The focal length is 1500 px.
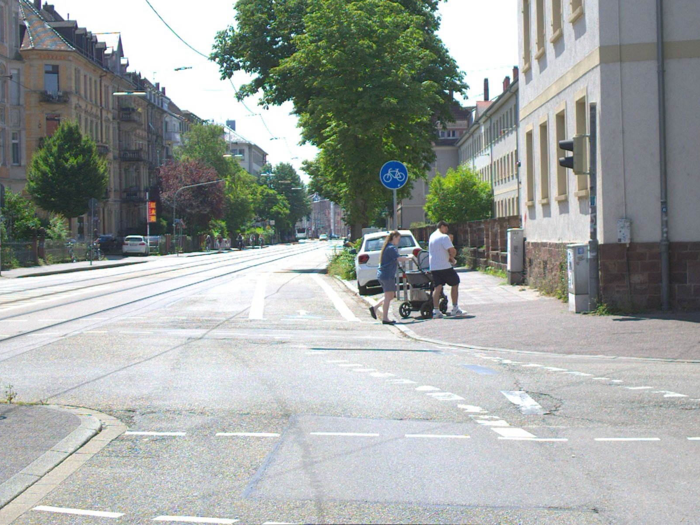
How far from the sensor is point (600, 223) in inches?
983

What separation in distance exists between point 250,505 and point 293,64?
176ft

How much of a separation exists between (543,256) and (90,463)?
24394mm

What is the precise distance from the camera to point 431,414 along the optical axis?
12.5 m

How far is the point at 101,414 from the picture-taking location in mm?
12098

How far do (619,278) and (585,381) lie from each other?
8360mm

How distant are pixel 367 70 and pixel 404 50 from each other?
156cm

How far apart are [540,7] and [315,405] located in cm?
2249

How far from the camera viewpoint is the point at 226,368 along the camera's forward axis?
16.7 metres

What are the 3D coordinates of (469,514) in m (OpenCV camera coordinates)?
(0.66, 1.39, 8.32)

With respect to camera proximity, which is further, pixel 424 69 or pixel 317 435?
pixel 424 69

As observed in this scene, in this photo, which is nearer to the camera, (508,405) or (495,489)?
(495,489)

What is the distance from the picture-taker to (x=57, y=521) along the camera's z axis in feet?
26.0

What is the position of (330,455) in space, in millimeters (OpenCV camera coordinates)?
(-129, 1311, 10274)

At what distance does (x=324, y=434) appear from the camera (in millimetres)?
11267

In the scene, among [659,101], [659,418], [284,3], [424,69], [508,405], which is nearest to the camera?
[659,418]

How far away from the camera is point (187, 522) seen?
8.04 m

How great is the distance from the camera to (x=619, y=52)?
23.1 m

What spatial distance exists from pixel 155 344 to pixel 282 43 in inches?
1672

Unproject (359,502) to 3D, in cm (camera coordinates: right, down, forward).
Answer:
(5, 137, 866)

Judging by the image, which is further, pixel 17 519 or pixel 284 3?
pixel 284 3

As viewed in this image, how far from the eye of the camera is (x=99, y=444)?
1074cm

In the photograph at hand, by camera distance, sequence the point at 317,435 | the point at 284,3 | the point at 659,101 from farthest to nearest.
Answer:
1. the point at 284,3
2. the point at 659,101
3. the point at 317,435
